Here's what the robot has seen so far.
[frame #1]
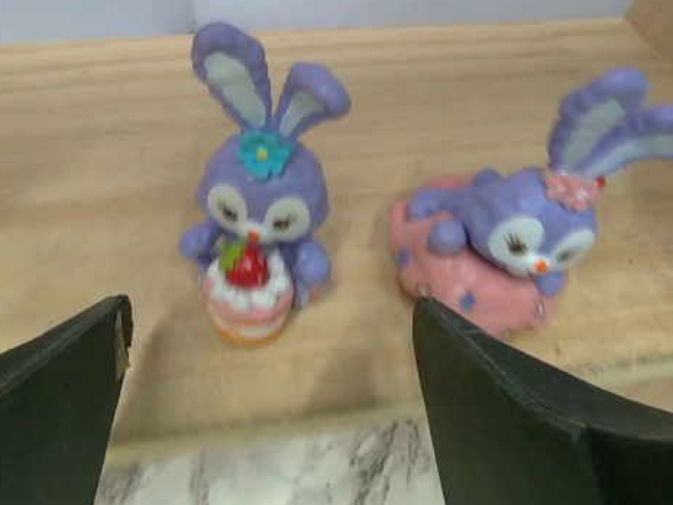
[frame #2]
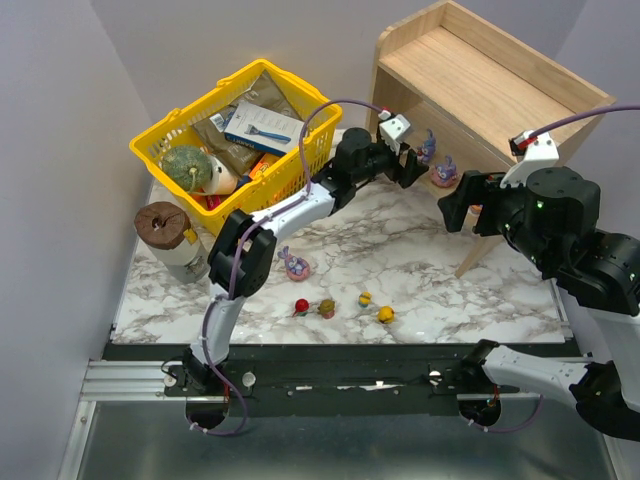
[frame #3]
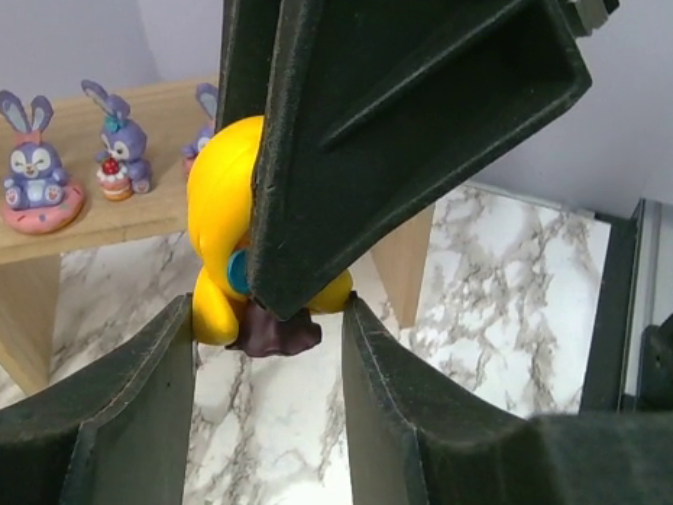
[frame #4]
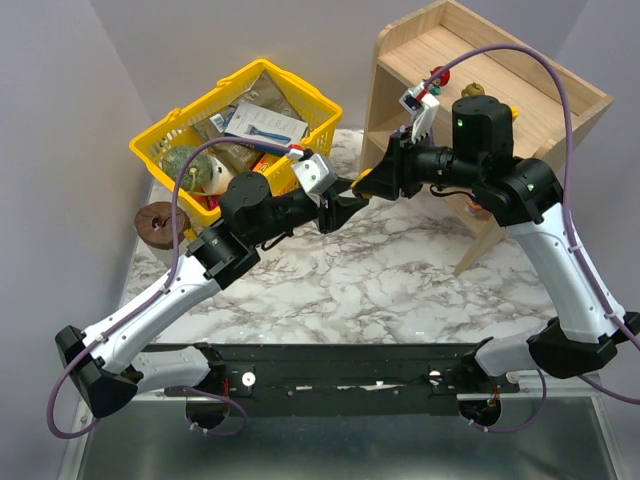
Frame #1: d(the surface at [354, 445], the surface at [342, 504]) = 37 millimetres
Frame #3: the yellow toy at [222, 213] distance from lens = 122 millimetres
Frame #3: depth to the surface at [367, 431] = 93 millimetres
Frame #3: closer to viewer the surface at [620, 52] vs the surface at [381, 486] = the surface at [381, 486]
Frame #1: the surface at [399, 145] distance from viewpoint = 239 millimetres
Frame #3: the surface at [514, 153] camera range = 765 millimetres
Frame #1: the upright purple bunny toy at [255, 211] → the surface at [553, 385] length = 89 millimetres
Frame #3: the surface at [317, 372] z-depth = 579 millimetres
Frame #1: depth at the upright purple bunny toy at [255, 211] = 152 millimetres
